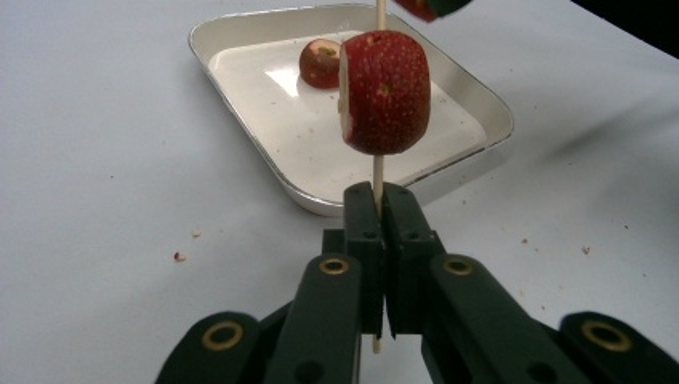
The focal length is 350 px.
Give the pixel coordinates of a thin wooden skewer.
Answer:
[378,172]

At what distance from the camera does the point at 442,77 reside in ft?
0.763

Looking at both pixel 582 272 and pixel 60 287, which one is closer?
pixel 60 287

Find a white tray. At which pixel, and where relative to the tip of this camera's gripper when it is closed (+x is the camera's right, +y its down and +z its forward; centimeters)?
(200, 48), offset (-8.7, -8.8, 7.9)

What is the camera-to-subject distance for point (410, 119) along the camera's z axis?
0.242ft

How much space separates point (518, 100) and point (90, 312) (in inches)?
10.84

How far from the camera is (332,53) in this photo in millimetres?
204

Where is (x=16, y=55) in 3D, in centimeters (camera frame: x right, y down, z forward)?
(-16.5, -7.0, 17.7)

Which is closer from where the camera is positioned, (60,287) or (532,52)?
(60,287)

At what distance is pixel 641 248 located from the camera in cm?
18.2

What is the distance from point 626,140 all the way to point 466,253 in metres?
0.187

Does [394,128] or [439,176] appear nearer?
[394,128]

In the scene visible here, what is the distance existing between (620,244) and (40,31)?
33.5cm

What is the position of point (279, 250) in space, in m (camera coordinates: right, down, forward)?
(-0.024, 0.023, 0.139)

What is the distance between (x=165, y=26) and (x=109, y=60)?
47mm

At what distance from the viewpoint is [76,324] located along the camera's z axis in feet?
0.357

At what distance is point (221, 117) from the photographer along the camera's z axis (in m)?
0.179

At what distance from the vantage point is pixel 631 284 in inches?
6.51

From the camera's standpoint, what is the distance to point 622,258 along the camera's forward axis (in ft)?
0.574
